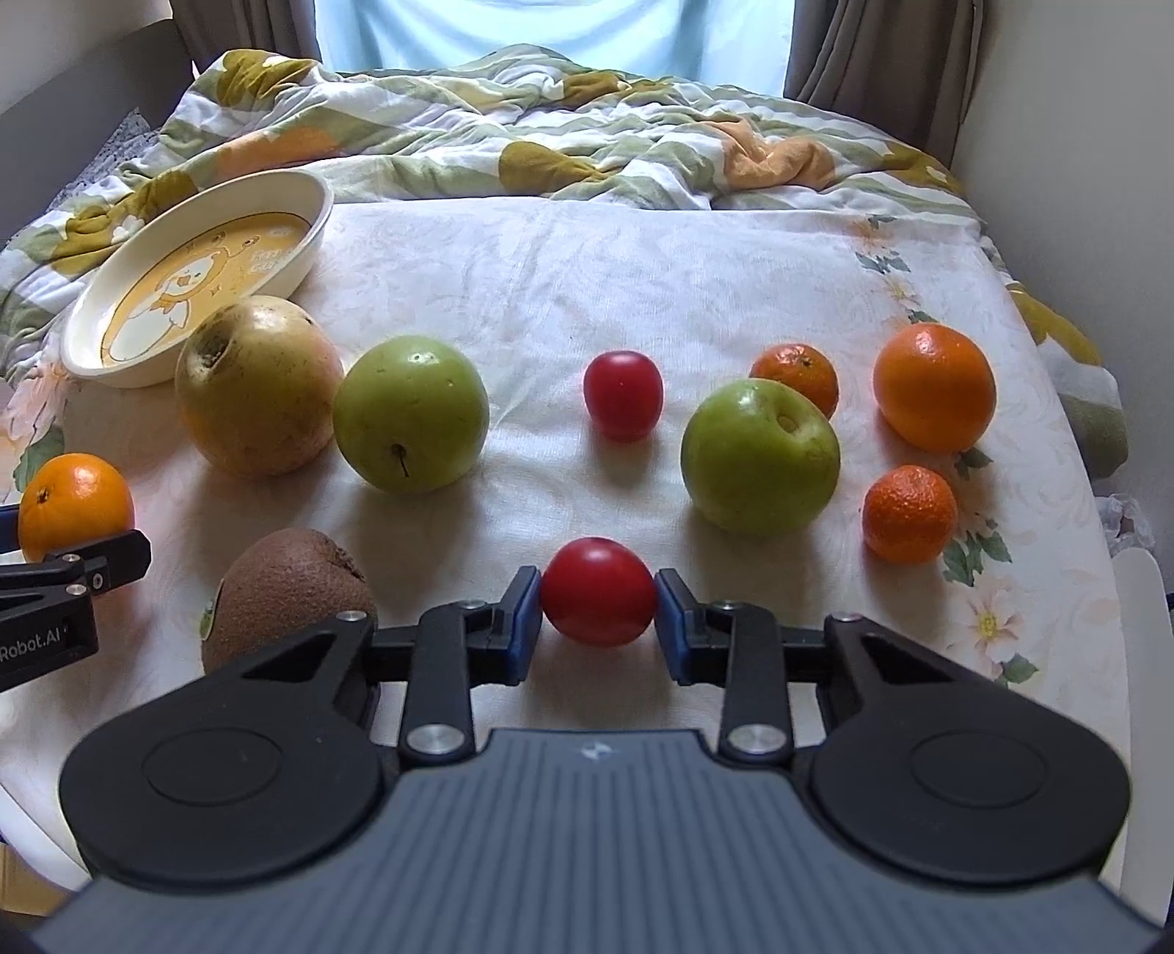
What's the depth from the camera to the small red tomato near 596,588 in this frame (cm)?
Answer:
12.5 cm
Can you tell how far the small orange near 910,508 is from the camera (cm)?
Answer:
15.7 cm
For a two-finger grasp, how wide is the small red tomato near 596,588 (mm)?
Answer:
28 mm
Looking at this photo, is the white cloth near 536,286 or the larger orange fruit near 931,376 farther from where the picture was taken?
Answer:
the white cloth
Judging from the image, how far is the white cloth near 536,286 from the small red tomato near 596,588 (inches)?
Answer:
6.8 in
